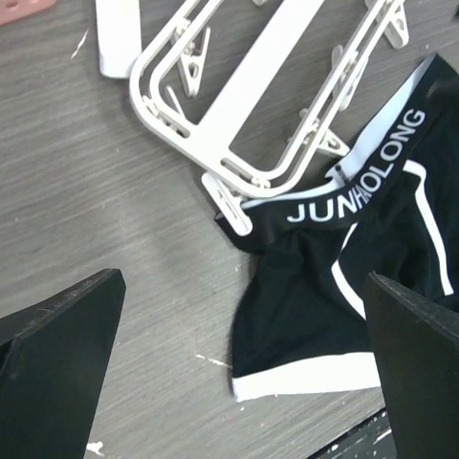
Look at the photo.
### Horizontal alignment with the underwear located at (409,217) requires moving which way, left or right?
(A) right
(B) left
(A) right

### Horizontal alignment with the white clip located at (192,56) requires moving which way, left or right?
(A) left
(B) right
(A) left

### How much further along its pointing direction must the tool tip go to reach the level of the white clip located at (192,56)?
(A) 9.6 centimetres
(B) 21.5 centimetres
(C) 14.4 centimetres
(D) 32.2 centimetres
(B) 21.5 centimetres

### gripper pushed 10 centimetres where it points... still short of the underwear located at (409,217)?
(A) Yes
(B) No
(A) Yes

